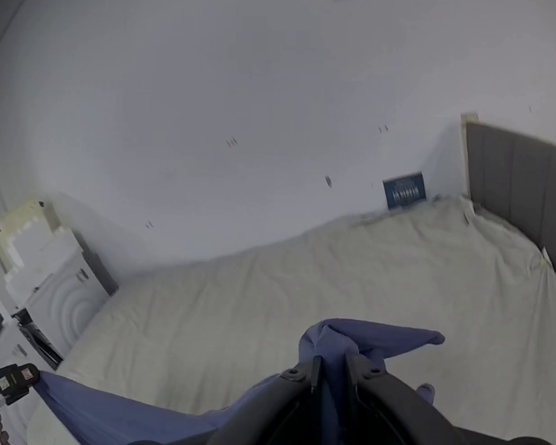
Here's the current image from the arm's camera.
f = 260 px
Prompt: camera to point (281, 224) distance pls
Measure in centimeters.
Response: Approximately 117.4 cm.

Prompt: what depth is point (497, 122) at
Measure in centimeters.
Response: Close to 76.5 cm.

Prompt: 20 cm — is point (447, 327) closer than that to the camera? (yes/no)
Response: no

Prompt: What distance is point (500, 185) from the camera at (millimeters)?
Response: The depth is 567 mm.

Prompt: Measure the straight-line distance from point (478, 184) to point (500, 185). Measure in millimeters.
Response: About 155 mm apart.

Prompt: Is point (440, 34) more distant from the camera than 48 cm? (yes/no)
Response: yes

